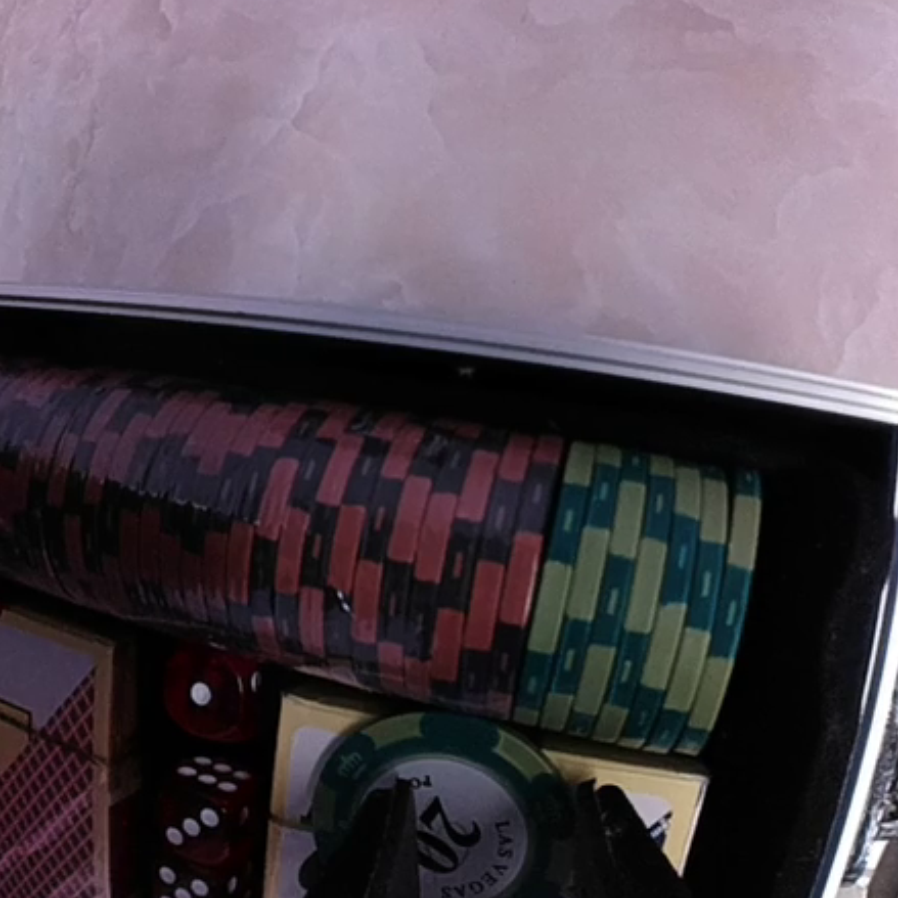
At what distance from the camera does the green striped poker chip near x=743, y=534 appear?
79 millimeters
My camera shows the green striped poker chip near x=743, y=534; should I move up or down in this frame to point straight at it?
up
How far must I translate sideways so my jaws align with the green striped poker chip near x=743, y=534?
right by 28 millimeters
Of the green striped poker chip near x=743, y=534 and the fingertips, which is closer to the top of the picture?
the green striped poker chip near x=743, y=534
